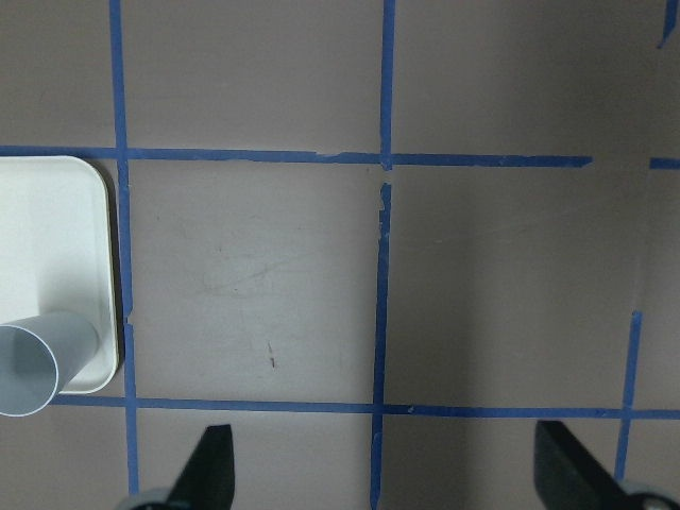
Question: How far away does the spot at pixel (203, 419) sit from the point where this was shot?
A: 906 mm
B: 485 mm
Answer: B

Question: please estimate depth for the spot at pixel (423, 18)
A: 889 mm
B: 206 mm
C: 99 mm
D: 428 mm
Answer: D

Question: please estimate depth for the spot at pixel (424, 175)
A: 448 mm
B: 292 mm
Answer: A

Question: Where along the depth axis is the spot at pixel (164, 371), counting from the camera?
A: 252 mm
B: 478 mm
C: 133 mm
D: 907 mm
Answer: B

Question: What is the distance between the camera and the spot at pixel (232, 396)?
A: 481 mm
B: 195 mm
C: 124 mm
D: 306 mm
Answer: A

